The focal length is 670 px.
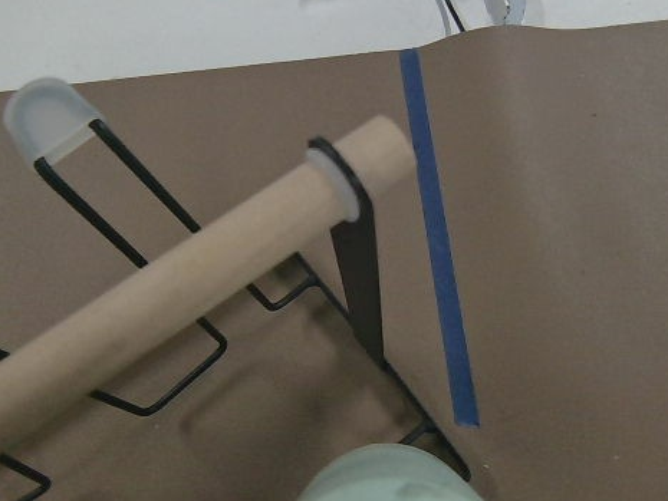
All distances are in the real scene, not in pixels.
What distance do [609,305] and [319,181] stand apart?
216mm

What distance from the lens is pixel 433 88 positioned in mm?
345

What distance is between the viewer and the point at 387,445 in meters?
0.278

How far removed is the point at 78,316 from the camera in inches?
4.92

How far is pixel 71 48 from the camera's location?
0.507 meters

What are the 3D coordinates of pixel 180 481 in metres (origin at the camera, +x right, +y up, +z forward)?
(-0.064, -0.096, 0.283)

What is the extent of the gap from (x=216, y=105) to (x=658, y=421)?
257 millimetres

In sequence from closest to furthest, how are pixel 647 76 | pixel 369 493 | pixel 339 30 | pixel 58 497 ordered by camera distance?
pixel 369 493 → pixel 58 497 → pixel 647 76 → pixel 339 30

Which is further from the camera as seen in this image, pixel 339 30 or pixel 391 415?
pixel 339 30

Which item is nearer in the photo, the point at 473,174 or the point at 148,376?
the point at 148,376

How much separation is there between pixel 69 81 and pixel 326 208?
0.432 meters

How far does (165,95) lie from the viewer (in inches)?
13.92

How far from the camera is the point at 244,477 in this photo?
28.2 centimetres

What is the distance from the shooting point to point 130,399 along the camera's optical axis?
0.296 m

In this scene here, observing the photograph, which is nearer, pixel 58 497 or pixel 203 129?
pixel 58 497

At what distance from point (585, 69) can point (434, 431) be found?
20.2cm

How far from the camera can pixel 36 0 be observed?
0.525 metres

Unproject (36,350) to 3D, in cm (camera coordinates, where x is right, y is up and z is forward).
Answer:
(-5.4, -1.8, 12.2)

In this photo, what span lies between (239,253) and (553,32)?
287mm

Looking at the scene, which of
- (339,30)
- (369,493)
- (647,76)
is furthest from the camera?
(339,30)

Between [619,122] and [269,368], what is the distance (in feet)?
0.690

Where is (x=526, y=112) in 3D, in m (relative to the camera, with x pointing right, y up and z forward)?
(0.098, 0.070, 0.336)

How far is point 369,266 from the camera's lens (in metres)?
0.171
